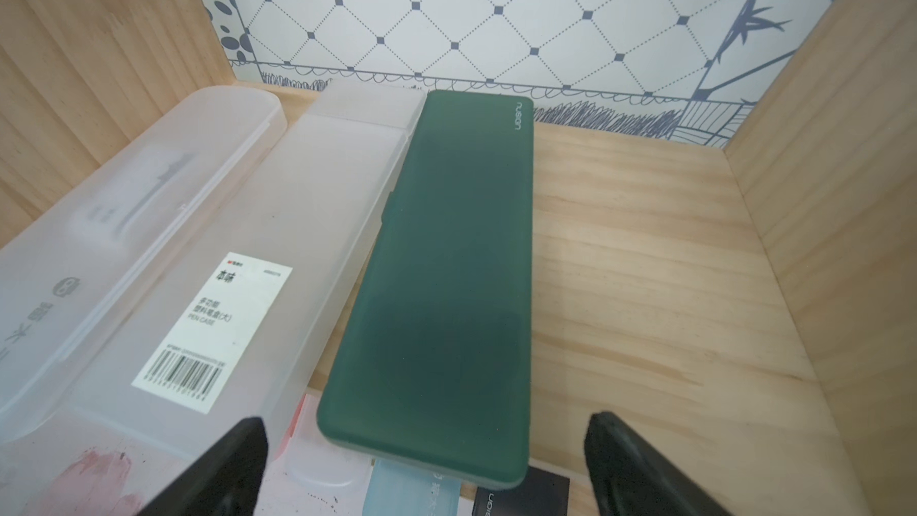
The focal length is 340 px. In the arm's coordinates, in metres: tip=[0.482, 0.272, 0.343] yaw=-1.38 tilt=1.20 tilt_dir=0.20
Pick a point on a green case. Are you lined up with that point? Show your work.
Green case: pixel (425, 398)
Where the gripper would land if it went straight down: (425, 449)
Gap right in the image ≈ 0.001 m
Gap up in the image ≈ 0.014 m
Image right, in the arm's axes = (cos(yaw), sin(yaw)) = (cos(-1.38), sin(-1.38)) = (0.190, -0.982)
Image up, in the arm's axes = (-sin(yaw), cos(yaw)) = (0.982, 0.190)
Move = gap right × image right + gap up × image up = 0.001 × (0.190, -0.982) + 0.014 × (0.982, 0.190) = (0.014, 0.002) m
Goal = tip + move = (0.482, 0.272) + (0.014, 0.002) = (0.496, 0.274) m
Distance to move = √(0.014² + 0.002²) = 0.014 m
Lined up (within 0.02 m)? 0.014 < 0.02, so yes
